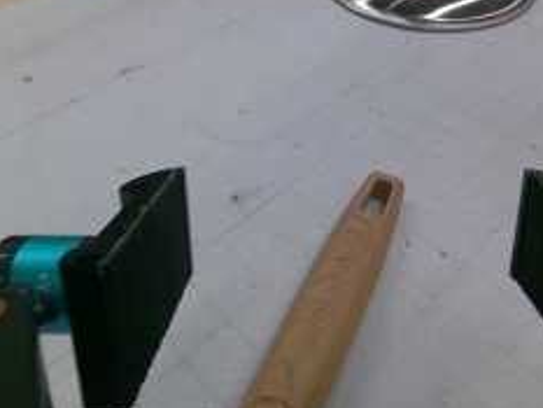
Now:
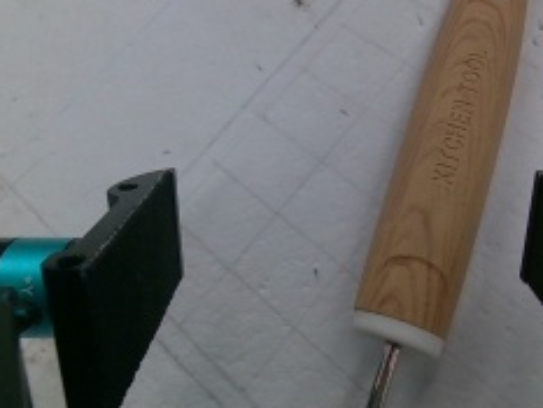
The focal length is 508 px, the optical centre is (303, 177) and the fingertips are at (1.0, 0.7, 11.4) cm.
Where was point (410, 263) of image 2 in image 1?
[272, 403]
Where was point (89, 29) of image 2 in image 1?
[69, 191]
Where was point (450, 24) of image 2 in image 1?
[338, 231]
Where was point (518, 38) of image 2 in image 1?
[384, 248]
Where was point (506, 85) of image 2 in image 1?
[369, 280]
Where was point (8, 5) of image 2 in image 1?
[9, 163]
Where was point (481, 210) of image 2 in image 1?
[337, 373]
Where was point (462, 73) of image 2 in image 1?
[336, 267]
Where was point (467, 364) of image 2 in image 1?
out of view
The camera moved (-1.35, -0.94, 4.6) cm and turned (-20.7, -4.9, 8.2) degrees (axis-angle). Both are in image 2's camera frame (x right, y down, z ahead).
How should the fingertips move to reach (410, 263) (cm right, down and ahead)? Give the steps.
Same point in image 1: (272, 403)
Lens distortion: small
Corrected for the turn = (272, 403) rotated by (20.7, 4.9, -8.2) degrees = (334, 206)
Parallax in x = 334 - 410 = -76 px
Pixels from centre = 334 - 303 = 31 px
Depth = (focal length × move right - pixels from centre × move ahead) / parallax = (508 × (-1.35) - 31 × 4.6) / (-76) = (-685.8 - 142.6) / (-76) = -828.4 / (-76) = 10.9 cm
Right of the camera = (x - centre x) × depth / focal length = (410 - 303) × 10.9 / 508 = 2.3 cm
Down from the camera = (y - centre y) × depth / focal length = (263 - 177) × 10.9 / 508 = 1.8 cm
Offset = (right, down, depth) - fingertips = (2.3, 1.8, 10.9) - (1.0, 0.7, 11.4) = (1.3, 1.1, -0.5) cm
Between the fingers? yes
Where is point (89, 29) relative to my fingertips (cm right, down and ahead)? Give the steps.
Same point in image 1: (69, 191)
Lens distortion: small
Corrected for the turn = (69, 191) rotated by (20.7, 4.9, -8.2) degrees = (102, 36)
Parallax in x = 102 - 89 = 13 px
Pixels from centre = 102 - 303 = -201 px
Depth = (focal length × move right - pixels from centre × move ahead) / parallax = (508 × (-1.35) - (-201) × 4.6) / 13 = (-685.8 - (-924.6)) / 13 = 238.8 / 13 = 18.4 cm
Right of the camera = (x - centre x) × depth / focal length = (89 - 303) × 18.4 / 508 = -7.8 cm
Down from the camera = (y - centre y) × depth / focal length = (29 - 177) × 18.4 / 508 = -5.4 cm
Offset = (right, down, depth) - fingertips = (-7.8, -5.4, 18.4) - (1.0, 0.7, 11.4) = (-8.8, -6.1, 7.0) cm
Between the fingers? no
